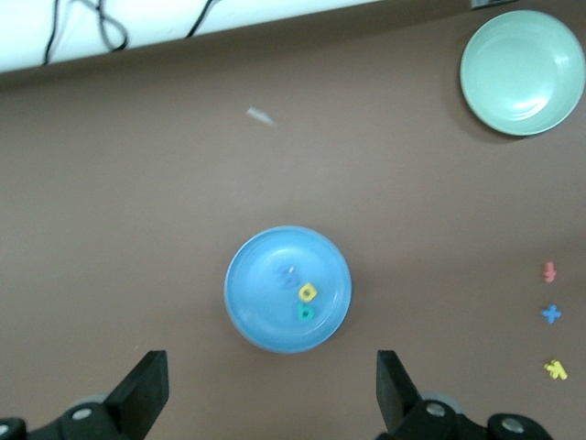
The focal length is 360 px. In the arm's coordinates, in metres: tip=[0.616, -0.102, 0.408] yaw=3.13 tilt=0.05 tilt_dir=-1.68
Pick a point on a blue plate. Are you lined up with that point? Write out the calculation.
Blue plate: at (284, 258)
Spot straight below the gripper: (288, 254)
Gap right in the picture ~ -0.008 m
Gap up in the picture ~ -0.007 m
Picture right, in the arm's axes = (cos(yaw), sin(yaw)) = (cos(3.13), sin(3.13)) = (-1.000, 0.012)
Picture up, in the arm's axes = (-sin(yaw), cos(yaw)) = (-0.012, -1.000)
Move = gap right * picture right + gap up * picture up = -0.008 * (-1.000, 0.012) + (-0.007) * (-0.012, -1.000) = (0.008, 0.007) m
Target = tip + move = (0.616, -0.102) + (0.008, 0.007) = (0.624, -0.095) m
Length of the move = sqrt(0.008**2 + 0.007**2) = 0.011 m
Lined up (within 0.02 m)? 0.011 < 0.02, so yes
